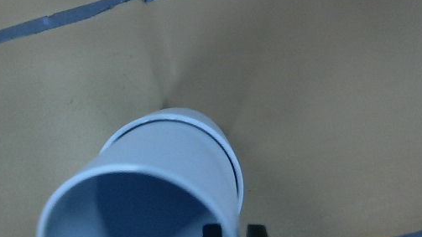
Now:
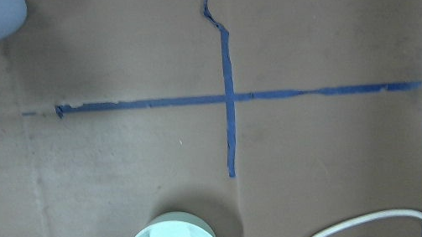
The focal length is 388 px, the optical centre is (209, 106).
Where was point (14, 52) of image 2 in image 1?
hidden
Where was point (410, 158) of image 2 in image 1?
out of view
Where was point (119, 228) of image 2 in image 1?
out of view
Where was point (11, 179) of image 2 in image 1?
out of view
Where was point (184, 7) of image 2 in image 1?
out of view
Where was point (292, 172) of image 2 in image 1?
out of view
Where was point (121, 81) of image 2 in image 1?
[361, 218]
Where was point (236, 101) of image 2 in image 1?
out of view
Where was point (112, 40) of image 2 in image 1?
[344, 164]
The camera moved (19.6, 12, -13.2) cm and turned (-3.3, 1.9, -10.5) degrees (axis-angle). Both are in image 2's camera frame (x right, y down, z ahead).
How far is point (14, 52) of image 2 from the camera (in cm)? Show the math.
Match in image 1: hidden, so can't triangulate
Depth ≈ 44.6 cm
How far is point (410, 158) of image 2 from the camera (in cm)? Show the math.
Match in image 1: out of view, so can't triangulate
Depth ≈ 46.2 cm
